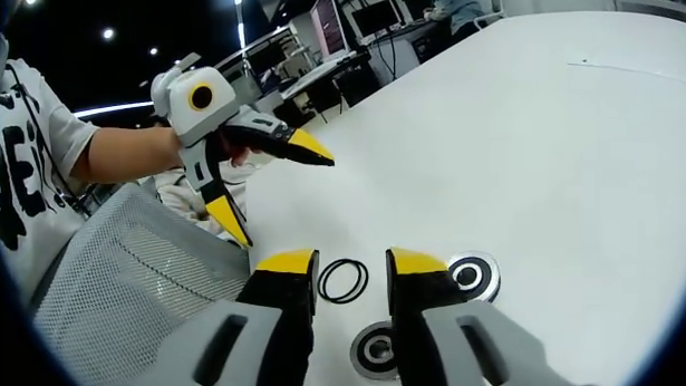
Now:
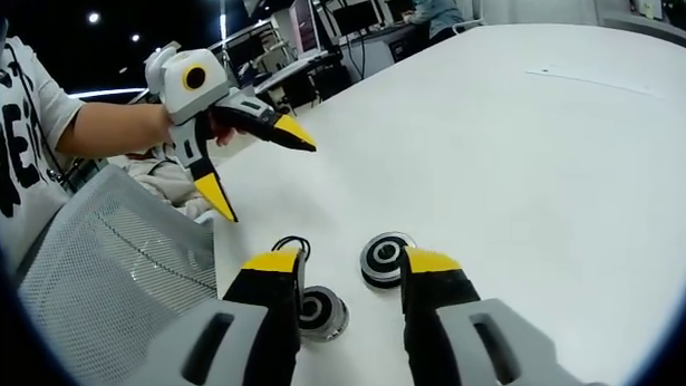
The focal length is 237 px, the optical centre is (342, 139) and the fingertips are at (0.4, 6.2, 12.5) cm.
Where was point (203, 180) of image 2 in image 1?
[214, 203]
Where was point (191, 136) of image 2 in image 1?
[201, 158]
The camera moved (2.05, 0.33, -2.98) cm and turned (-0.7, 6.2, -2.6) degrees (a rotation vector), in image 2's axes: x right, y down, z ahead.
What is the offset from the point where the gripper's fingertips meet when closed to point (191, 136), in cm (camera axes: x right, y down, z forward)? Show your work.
In image 1: (201, 158)
Lens distortion: too large to triangulate
Depth: about 20.7 cm
Right of the camera: about -15.5 cm
Down from the camera: about -0.3 cm
Offset = (right, down, depth) - fingertips = (-15.5, -0.3, 20.7) - (0.4, 6.2, 12.5) = (-15.9, -6.5, 8.2) cm
Between the fingers? no
